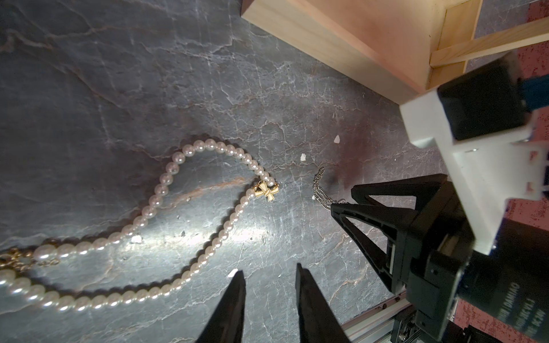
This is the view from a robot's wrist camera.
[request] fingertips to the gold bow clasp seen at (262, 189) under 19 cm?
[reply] Yes.
